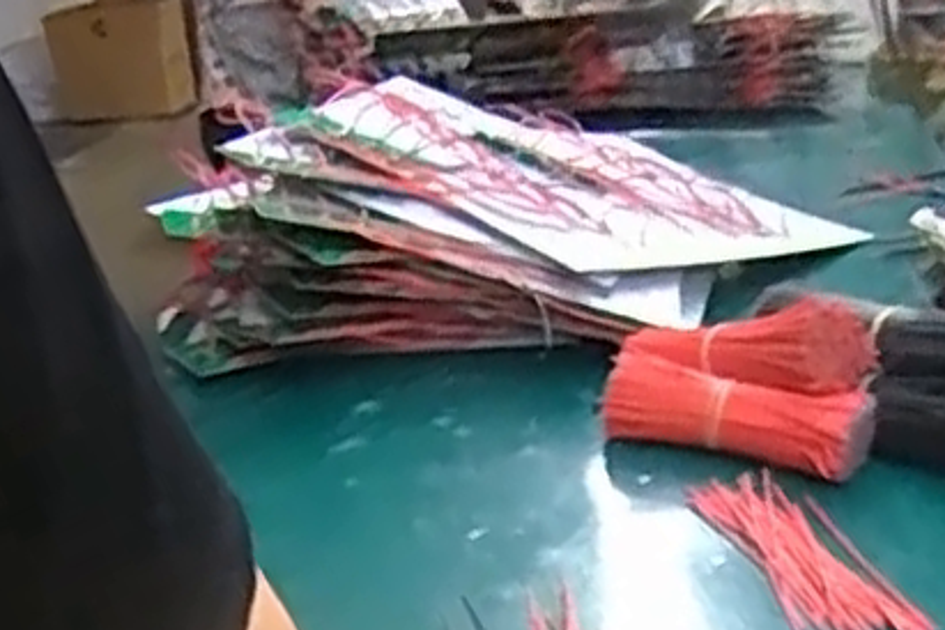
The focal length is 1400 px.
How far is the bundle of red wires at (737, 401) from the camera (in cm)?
65.2
